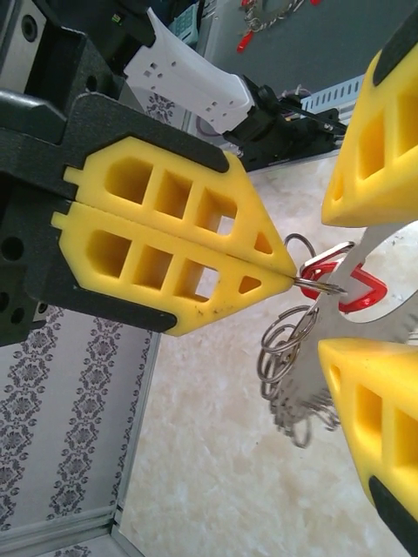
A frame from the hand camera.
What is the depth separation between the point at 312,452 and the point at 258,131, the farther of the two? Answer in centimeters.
8.3 centimetres
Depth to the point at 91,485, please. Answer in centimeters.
70.7 centimetres
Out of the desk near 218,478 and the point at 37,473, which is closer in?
the desk near 218,478
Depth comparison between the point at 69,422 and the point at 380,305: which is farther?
the point at 69,422
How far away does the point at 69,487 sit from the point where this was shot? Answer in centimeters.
67.6 centimetres
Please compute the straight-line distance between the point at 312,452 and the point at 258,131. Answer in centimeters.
46.2 centimetres
